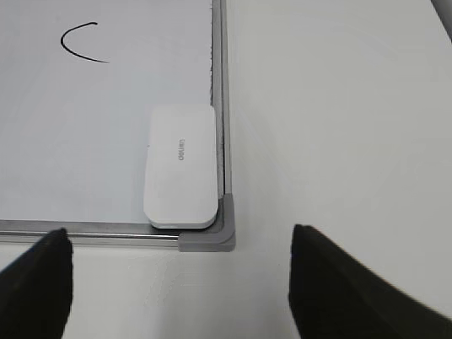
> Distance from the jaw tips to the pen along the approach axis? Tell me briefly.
I can't find the pen in this picture.
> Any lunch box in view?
nope
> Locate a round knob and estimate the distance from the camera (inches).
I can't see the round knob here.
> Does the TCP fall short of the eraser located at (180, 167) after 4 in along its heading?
yep
